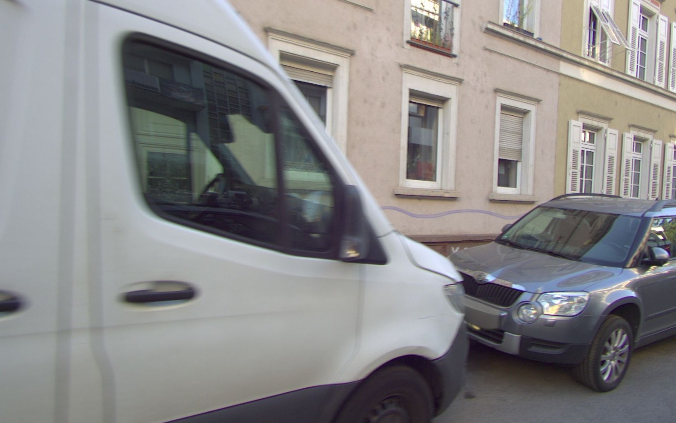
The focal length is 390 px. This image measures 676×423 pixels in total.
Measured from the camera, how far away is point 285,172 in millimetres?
1717

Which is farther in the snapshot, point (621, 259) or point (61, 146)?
point (621, 259)

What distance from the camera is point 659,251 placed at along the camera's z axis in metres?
3.76

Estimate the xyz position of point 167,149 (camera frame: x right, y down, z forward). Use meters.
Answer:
(-0.63, -0.22, 1.47)

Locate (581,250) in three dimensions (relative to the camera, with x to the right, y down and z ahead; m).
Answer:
(2.44, 0.38, 3.89)

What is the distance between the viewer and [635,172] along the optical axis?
11.5 m

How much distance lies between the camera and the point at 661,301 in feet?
12.6

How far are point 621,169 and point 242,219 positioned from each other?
12.3m

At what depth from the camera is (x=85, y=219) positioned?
1221mm

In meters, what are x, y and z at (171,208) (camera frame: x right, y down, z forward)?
(-0.65, -0.01, 1.55)

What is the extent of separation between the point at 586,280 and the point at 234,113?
323 centimetres

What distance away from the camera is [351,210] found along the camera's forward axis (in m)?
1.67

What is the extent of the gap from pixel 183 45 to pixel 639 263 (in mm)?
4271

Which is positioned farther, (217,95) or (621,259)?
(621,259)

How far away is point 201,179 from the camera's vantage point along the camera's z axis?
150 cm

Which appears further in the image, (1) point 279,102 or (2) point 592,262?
(2) point 592,262

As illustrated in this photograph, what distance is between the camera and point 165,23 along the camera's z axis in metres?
1.25

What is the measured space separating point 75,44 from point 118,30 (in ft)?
0.62

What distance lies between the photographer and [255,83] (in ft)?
5.07

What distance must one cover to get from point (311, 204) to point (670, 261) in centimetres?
410

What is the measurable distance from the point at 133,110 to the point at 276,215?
2.04 ft

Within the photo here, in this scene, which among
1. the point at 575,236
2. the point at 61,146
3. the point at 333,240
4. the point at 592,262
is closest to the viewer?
the point at 61,146

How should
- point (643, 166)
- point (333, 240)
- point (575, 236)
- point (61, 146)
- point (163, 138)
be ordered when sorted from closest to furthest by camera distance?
point (61, 146) < point (163, 138) < point (333, 240) < point (575, 236) < point (643, 166)
